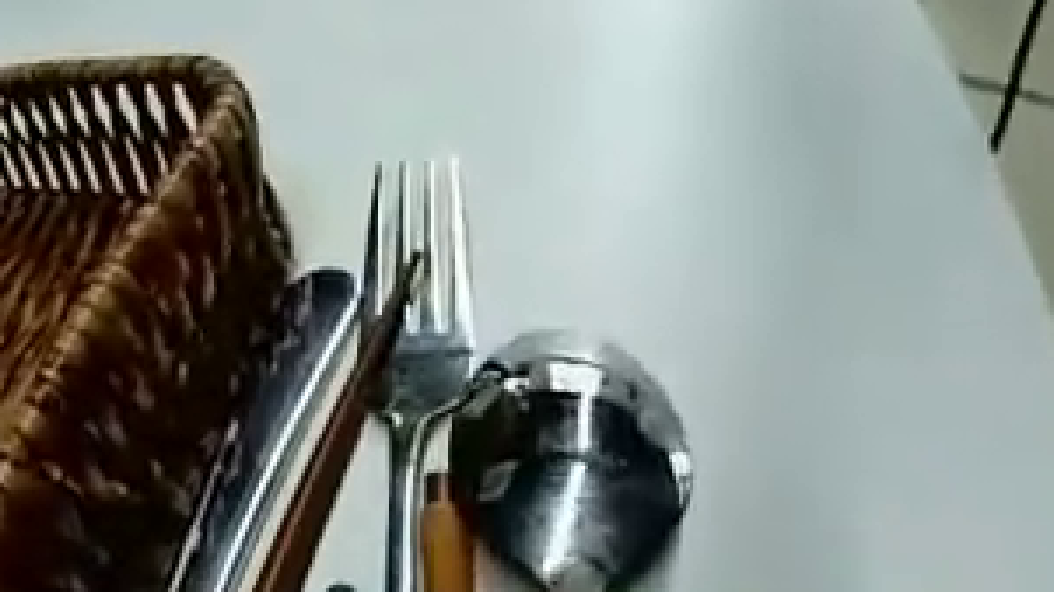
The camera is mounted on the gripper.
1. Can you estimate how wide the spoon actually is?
5.0 centimetres
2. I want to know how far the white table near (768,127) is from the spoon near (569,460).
13.9 centimetres
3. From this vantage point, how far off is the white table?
22.1 centimetres
